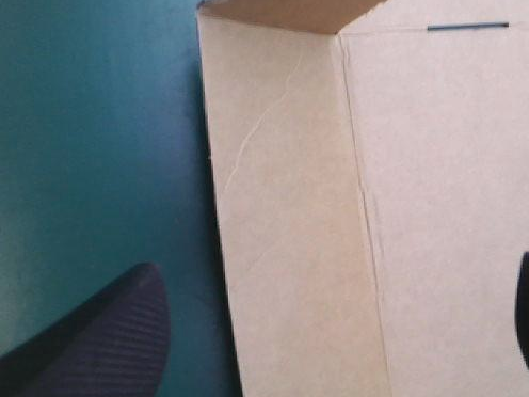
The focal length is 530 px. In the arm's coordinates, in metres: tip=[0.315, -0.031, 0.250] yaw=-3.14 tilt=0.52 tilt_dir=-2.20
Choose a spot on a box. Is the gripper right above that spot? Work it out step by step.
Box: pixel (422, 120)
Going straight down, the gripper lands at: (247, 238)
Error right in the picture ≈ 0.113 m
Error up in the picture ≈ 0.063 m
Picture right, in the arm's axes = (cos(yaw), sin(yaw)) = (cos(-3.14), sin(-3.14)) = (-1.000, -0.002)
Picture up, in the arm's axes = (-sin(yaw), cos(yaw)) = (0.002, -1.000)
Move = error right × picture right + error up × picture up = 0.113 × (-1.000, -0.002) + 0.063 × (0.002, -1.000) = (-0.113, -0.063) m
New position = tip + move = (0.315, -0.031) + (-0.113, -0.063) = (0.202, -0.094) m
Distance to move = √((-0.113)² + (-0.063)²) = 0.129 m
Lined up (within 0.02 m)? 0.129 ≥ 0.02, so no
